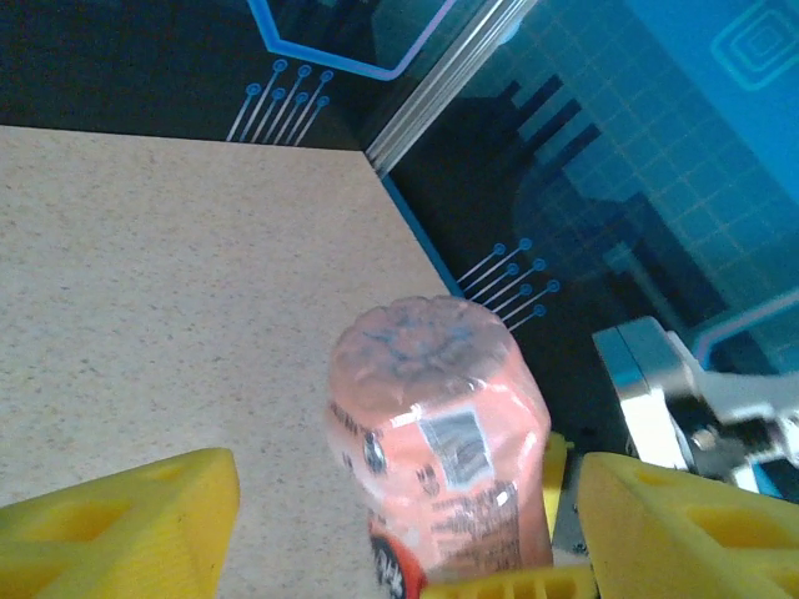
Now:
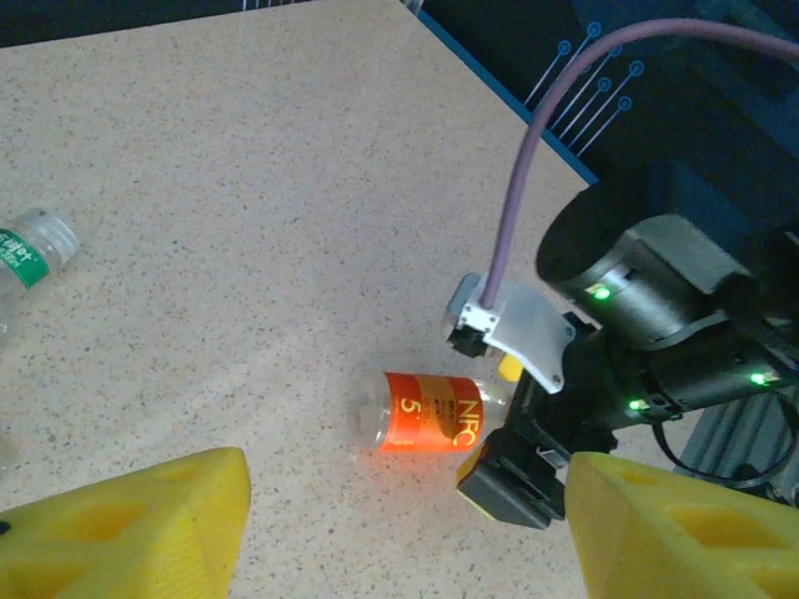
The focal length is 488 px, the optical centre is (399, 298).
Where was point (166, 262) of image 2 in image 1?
[68, 382]
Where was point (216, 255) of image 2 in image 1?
[124, 383]
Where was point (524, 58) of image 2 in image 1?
[465, 245]
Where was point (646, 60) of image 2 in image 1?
[561, 282]
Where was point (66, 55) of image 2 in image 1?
[38, 145]
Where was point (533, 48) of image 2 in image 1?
[474, 239]
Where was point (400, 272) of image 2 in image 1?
[305, 432]
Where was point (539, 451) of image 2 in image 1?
moved
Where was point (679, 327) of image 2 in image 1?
moved
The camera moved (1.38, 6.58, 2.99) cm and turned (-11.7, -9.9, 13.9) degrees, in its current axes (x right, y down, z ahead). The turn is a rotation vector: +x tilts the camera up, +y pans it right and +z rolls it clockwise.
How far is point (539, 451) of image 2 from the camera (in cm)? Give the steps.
Match in image 1: it moved, so can't triangulate
Estimated depth ≈ 27.5 cm
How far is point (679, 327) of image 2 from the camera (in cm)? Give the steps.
Match in image 1: it moved, so can't triangulate
Estimated depth ≈ 20.6 cm
